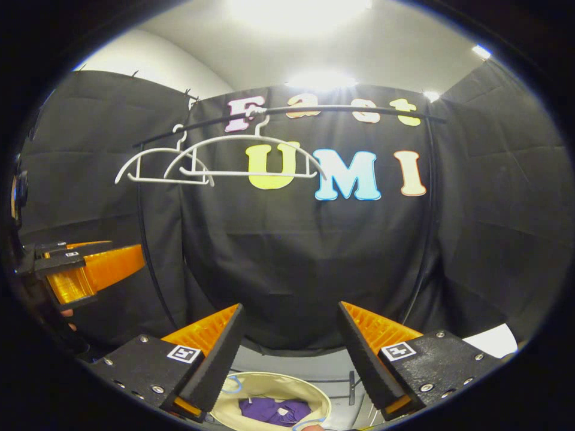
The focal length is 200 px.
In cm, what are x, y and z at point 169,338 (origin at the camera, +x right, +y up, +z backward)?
(-7.0, -8.2, -7.4)

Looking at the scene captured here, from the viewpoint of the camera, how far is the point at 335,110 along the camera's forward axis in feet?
1.209

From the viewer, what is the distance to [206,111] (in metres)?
1.146

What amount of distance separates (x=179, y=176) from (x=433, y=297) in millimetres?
1796

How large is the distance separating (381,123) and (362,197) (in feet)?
1.833

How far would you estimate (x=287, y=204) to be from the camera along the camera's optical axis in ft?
3.128

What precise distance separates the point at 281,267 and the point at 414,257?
738mm

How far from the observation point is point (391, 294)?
928mm

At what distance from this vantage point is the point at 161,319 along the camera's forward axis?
0.765 meters

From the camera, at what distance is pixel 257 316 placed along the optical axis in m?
0.974

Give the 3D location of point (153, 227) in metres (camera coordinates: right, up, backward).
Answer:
(-0.717, -0.069, -0.840)

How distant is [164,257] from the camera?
34.63 inches

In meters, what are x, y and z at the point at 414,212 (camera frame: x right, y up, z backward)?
(0.661, 0.024, -0.848)

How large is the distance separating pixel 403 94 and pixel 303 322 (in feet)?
5.973

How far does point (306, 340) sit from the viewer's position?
39.16 inches

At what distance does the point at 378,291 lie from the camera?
3.019 ft

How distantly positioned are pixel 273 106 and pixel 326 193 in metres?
0.758

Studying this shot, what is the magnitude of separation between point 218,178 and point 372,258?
38.67 inches
